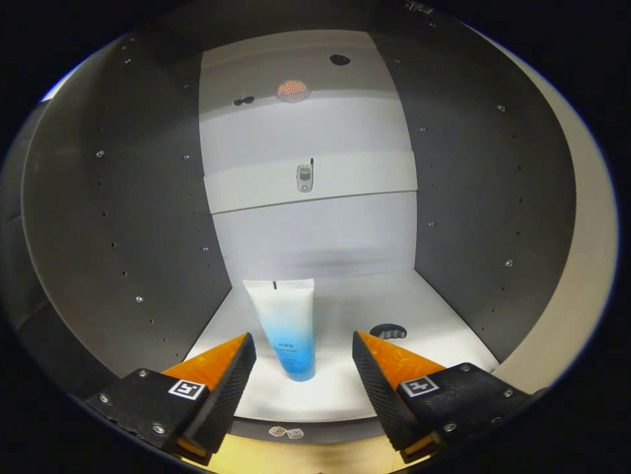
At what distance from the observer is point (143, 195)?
0.592 ft

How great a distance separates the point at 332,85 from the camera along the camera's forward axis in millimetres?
274

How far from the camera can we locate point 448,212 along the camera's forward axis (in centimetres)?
24.1

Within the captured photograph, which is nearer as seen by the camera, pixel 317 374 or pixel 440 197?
pixel 317 374

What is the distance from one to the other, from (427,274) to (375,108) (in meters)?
0.327

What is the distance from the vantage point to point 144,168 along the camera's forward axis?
17.8cm

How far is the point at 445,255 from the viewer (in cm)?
26.0

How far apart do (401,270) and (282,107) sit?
0.388 metres

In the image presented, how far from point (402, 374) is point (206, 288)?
1.006 feet

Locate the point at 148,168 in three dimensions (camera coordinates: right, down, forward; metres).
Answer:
(-0.195, -0.096, 0.186)

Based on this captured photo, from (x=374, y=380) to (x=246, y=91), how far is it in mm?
446

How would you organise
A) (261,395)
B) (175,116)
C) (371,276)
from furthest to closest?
1. (371,276)
2. (175,116)
3. (261,395)

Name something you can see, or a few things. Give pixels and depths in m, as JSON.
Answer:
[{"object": "mobile phone", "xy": [303, 178], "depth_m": 0.326}]

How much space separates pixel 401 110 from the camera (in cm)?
28.3

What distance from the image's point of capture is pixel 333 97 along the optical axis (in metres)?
0.283

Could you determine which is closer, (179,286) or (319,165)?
(179,286)

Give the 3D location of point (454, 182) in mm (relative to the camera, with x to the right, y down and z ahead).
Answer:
(169, -78, 214)

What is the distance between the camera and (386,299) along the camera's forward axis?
0.299 m
